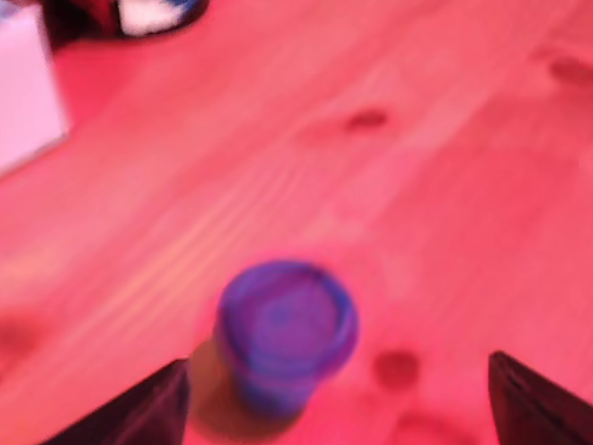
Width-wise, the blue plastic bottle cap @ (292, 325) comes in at 3 centimetres.
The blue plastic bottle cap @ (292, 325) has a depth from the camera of 15 centimetres.
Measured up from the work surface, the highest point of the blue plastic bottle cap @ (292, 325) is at 4 centimetres.
